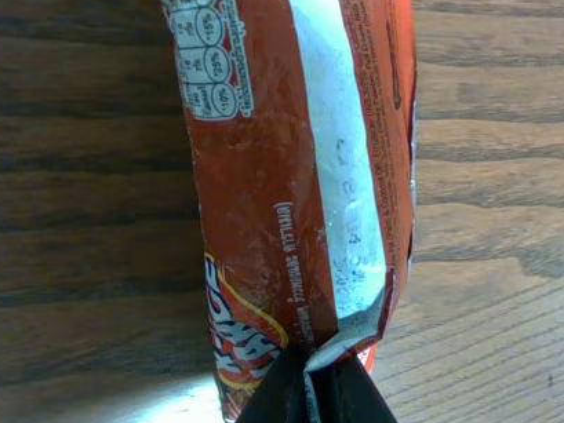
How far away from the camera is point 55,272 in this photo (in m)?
0.084

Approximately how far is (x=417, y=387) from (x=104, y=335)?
0.080 meters

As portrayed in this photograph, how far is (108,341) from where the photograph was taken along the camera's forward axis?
0.089 m

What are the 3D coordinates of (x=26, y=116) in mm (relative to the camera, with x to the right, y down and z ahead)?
(-43, -16, 78)

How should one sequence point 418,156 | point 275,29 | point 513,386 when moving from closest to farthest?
point 275,29, point 418,156, point 513,386

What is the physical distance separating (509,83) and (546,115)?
1.6cm

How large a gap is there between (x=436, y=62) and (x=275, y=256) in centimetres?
6.2

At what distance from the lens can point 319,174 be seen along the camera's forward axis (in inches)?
2.83

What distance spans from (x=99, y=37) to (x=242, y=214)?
3.9 centimetres

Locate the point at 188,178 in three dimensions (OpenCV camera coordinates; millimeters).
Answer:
(-18, -6, 88)

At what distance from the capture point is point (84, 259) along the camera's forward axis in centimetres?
8.5

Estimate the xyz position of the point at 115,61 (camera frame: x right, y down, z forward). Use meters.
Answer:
(-0.029, -0.026, 0.081)

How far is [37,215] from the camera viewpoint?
0.081 meters

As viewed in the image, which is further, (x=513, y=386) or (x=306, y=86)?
(x=513, y=386)

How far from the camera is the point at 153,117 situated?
8.4 cm

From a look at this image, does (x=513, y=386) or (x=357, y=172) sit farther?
(x=513, y=386)

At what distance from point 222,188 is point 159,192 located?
1.9 centimetres

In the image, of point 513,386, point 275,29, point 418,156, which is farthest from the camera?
point 513,386

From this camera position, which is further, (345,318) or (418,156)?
(418,156)

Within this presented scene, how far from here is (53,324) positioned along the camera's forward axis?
0.085 metres

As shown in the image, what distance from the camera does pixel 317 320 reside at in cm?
7.8

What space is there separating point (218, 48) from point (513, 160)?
86 millimetres

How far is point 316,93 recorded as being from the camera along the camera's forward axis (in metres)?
0.069
